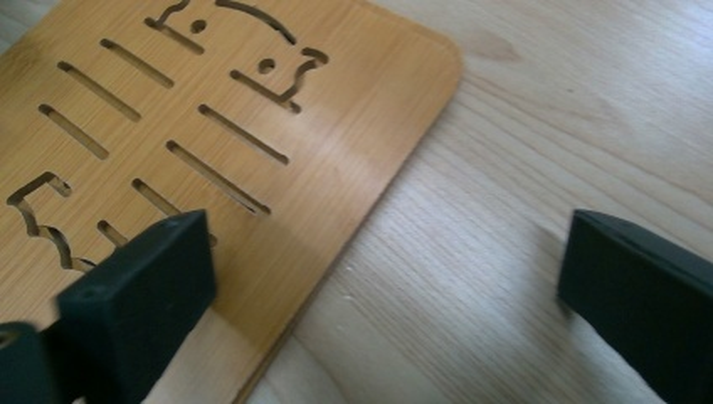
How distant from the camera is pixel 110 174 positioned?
0.358 ft

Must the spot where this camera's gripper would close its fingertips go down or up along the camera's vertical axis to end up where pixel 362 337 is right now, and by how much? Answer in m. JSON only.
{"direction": "down", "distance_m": 0.029}

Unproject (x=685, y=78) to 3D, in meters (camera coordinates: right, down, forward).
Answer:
(0.100, -0.038, 0.111)

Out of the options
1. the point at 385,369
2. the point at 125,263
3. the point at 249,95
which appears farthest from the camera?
the point at 249,95

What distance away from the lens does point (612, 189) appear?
0.336ft

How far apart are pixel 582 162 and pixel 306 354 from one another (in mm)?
94

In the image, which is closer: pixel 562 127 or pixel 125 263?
pixel 125 263

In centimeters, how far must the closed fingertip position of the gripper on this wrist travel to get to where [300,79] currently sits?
5.1

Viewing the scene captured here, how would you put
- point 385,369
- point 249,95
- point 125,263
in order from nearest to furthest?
point 125,263, point 385,369, point 249,95

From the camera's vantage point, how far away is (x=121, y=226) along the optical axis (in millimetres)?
103

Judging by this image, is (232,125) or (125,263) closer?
(125,263)

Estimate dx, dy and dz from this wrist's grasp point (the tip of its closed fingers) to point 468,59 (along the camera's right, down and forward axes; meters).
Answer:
(0.028, -0.053, 0.007)

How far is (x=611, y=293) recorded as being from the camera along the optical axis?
0.071m

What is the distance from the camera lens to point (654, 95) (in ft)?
0.361

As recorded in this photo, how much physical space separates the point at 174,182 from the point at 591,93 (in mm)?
129

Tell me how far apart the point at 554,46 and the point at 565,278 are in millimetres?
78

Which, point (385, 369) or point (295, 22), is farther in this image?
point (295, 22)

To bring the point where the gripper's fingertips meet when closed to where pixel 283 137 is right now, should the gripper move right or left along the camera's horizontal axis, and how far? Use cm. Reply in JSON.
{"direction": "left", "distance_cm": 3.0}

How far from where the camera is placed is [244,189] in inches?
4.07

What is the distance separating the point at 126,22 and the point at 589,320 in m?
0.165

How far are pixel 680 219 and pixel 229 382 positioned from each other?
125 mm

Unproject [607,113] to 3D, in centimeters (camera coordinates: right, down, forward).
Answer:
(7.6, -2.7, 10.9)

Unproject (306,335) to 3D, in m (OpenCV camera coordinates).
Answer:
(-0.013, 0.036, 0.097)

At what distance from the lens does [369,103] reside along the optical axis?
109 millimetres

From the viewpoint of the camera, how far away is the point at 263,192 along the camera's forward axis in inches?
4.04

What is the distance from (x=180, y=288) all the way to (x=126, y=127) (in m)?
0.069

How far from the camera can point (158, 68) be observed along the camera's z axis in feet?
0.393
